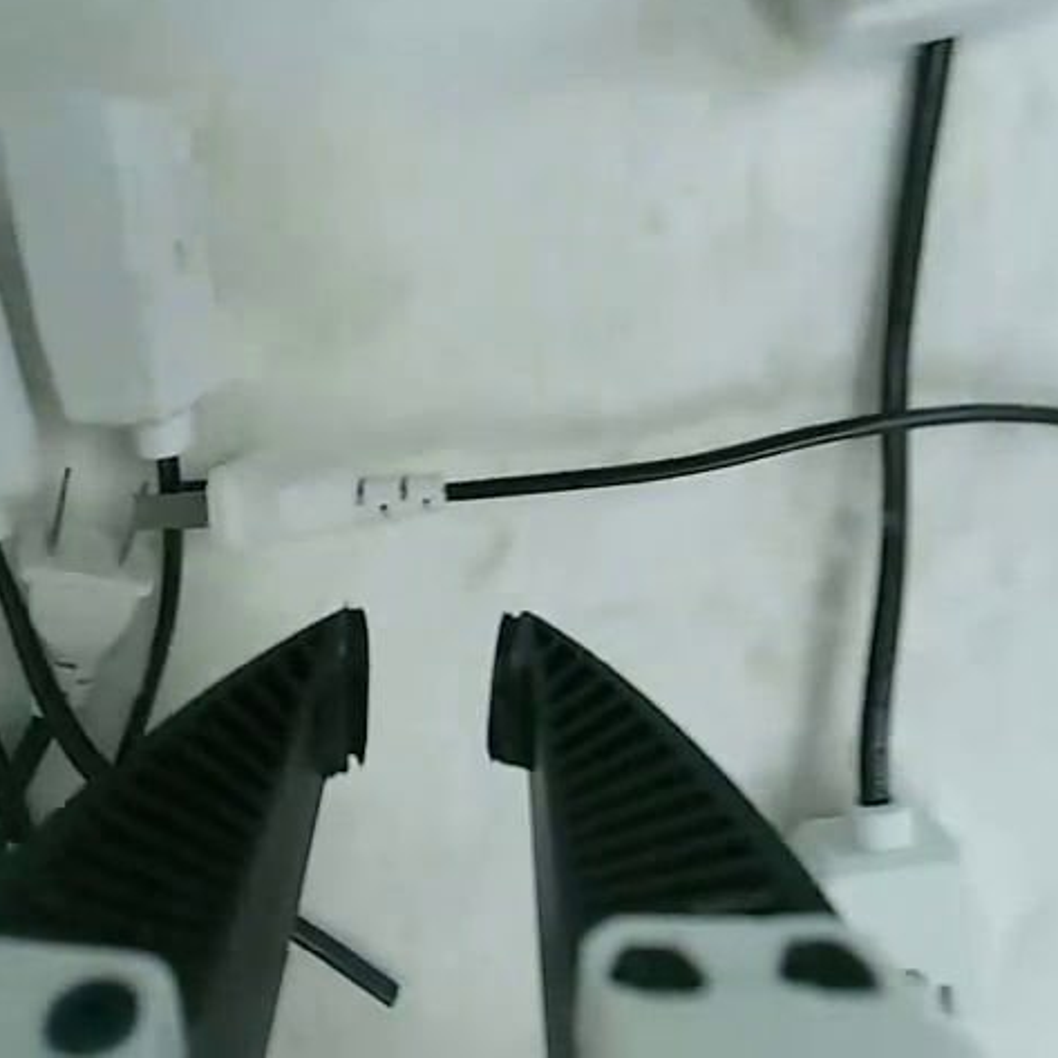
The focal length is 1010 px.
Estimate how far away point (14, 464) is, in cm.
16.8
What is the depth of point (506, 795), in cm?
20.6
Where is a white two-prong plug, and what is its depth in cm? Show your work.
Pixel: (88, 578)
Edges: (20, 557), (128, 624)
Span in pixels = √((128 − 20)² + (624 − 557)²) = 127 px
Actual span ≈ 2.4 cm
Distance = focal length × actual span / span in pixels = 1010 × 2.4 / 127 = 19.1 cm
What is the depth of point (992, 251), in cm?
16.8
